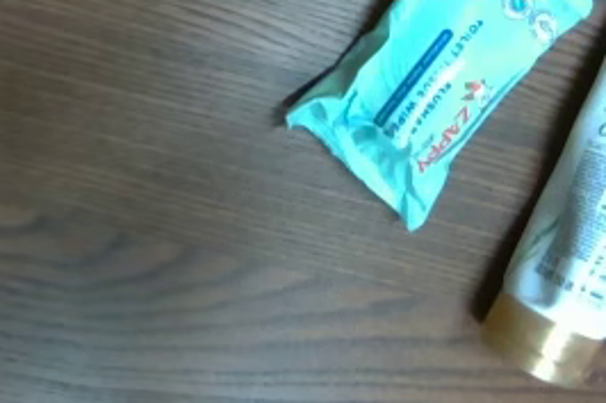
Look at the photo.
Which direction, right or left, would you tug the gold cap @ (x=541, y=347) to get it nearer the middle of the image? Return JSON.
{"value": "left"}
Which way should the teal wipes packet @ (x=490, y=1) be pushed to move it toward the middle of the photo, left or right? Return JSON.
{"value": "left"}
